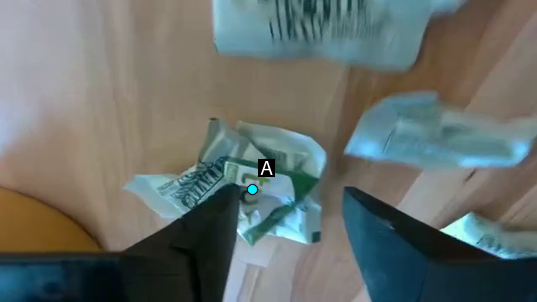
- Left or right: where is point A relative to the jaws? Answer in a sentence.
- It's left for point A.
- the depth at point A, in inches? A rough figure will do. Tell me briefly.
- 4 in or so.
